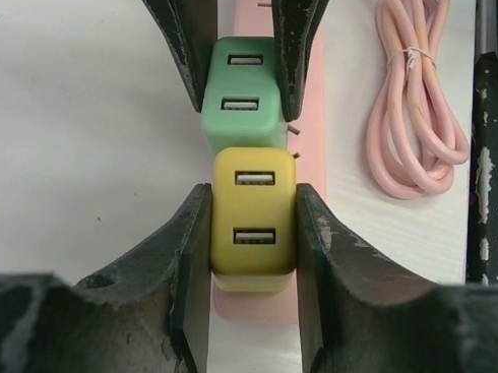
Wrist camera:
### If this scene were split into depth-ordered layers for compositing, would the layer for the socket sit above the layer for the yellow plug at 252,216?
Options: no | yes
no

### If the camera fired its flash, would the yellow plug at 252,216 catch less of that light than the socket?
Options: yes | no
no

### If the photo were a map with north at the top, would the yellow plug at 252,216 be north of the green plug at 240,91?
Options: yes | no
no

